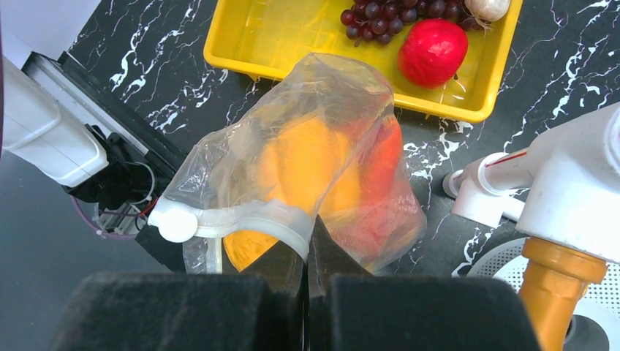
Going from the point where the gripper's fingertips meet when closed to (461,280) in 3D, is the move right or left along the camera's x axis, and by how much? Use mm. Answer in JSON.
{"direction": "right", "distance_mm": 18}

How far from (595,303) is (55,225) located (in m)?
0.757

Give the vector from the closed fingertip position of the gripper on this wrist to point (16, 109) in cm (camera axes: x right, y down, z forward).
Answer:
(-23.8, -7.6, 10.6)

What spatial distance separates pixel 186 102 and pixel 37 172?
1.004 ft

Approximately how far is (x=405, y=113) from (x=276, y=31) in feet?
0.746

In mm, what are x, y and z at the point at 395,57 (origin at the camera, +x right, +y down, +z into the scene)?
(118, -167, 435)

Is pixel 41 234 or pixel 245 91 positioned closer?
pixel 245 91

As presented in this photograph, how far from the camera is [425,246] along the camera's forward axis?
0.415 m

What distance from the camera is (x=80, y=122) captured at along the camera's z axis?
0.338m

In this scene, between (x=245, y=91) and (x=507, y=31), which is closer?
(x=507, y=31)

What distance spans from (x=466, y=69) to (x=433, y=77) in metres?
0.080

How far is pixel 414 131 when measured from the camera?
427 mm

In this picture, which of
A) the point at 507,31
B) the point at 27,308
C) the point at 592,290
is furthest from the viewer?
the point at 27,308

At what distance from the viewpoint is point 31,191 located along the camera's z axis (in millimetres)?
549

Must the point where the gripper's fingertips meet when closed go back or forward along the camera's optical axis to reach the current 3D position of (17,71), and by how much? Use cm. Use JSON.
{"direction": "forward", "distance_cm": 9.9}

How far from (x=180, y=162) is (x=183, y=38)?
0.201 metres

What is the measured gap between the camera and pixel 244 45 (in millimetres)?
482

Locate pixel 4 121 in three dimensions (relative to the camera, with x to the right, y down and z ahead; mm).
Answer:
(-248, -47, 254)

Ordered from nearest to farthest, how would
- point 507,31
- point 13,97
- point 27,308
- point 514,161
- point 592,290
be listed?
1. point 514,161
2. point 13,97
3. point 592,290
4. point 507,31
5. point 27,308

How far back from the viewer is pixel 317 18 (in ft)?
1.514

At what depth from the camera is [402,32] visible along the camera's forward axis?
433 millimetres

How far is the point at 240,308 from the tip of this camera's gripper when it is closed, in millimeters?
117

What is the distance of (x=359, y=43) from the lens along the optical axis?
1.455 ft

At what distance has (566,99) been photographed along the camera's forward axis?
39.3cm

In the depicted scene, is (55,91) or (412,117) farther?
(55,91)

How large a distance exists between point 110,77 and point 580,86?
0.692 m

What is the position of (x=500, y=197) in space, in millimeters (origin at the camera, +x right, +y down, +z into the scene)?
(151, 14, 250)
